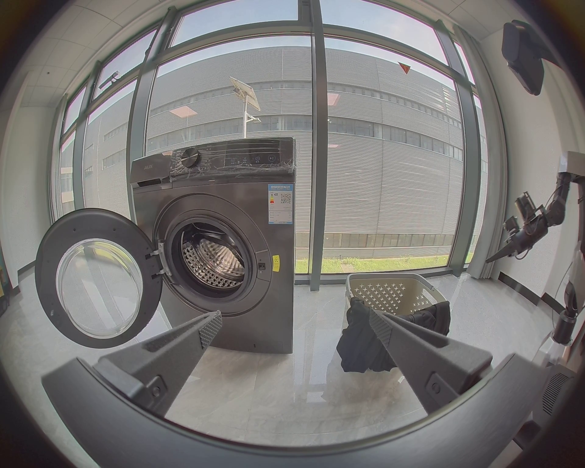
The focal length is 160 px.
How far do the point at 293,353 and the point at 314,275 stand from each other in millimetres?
544

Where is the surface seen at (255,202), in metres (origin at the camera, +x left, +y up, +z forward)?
(0.101, 0.086, 0.418)

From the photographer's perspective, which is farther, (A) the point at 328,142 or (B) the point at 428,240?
(B) the point at 428,240

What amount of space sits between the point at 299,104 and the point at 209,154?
0.870m

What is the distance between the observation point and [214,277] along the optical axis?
22.19 inches

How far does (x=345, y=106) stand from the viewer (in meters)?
0.838

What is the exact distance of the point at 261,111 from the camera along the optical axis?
0.896 m

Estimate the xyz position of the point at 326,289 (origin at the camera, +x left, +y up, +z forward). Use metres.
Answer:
(-0.251, -0.410, 1.119)

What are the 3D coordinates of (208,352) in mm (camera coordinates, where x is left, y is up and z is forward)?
(394, -554, 575)

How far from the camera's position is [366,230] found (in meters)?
1.104

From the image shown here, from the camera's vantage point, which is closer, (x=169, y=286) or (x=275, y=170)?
(x=275, y=170)

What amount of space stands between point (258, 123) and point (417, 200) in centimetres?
130.2

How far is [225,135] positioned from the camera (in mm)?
947

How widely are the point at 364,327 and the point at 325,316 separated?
50.2 cm

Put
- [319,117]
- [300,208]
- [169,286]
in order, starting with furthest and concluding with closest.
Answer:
[300,208]
[319,117]
[169,286]

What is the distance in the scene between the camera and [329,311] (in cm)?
89.7

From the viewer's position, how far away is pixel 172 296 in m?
0.517

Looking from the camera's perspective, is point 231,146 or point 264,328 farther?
point 264,328

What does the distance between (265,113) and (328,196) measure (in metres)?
0.716

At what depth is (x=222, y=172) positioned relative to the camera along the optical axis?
389 millimetres

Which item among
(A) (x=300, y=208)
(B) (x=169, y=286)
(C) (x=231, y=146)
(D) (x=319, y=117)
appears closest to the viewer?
(C) (x=231, y=146)

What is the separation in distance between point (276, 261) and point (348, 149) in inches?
35.20

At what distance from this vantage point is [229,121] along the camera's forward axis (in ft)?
3.033
